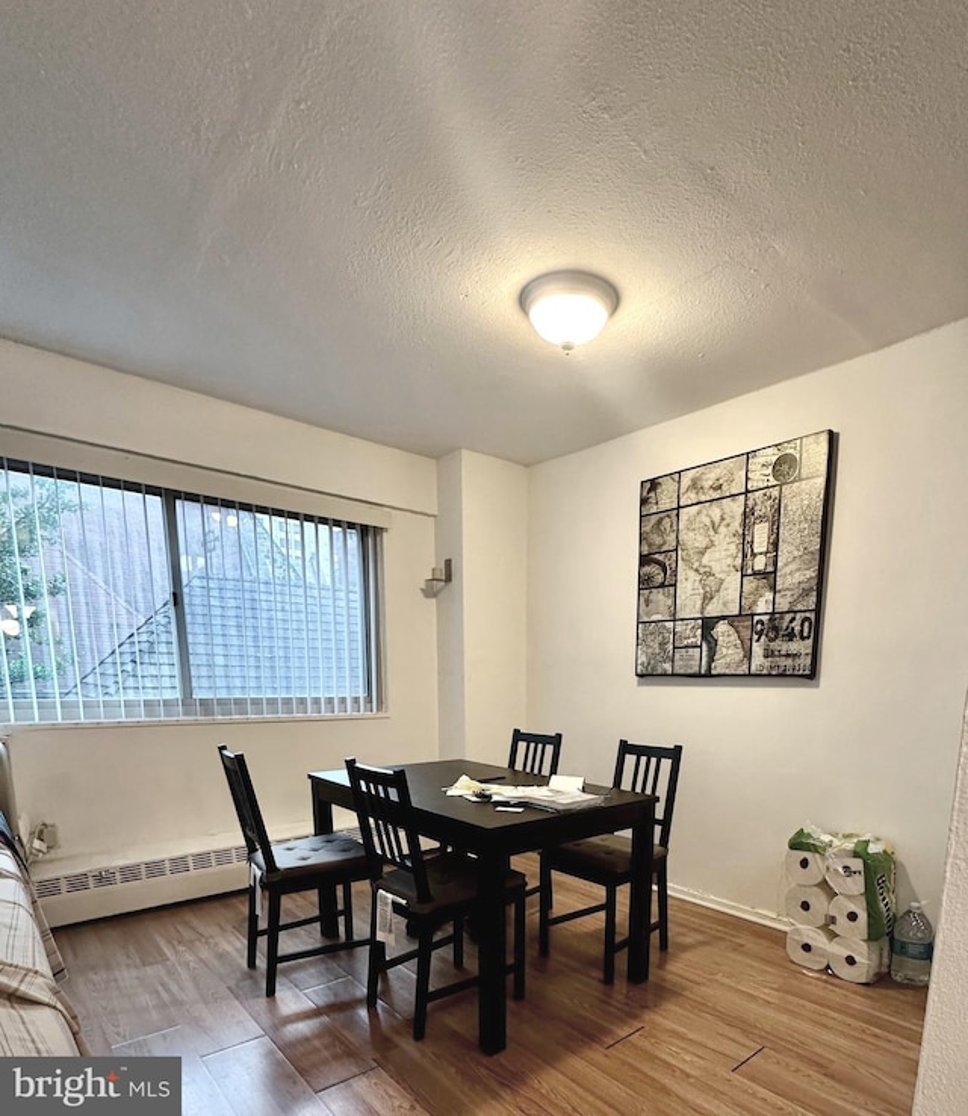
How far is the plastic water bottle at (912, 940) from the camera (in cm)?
218.9
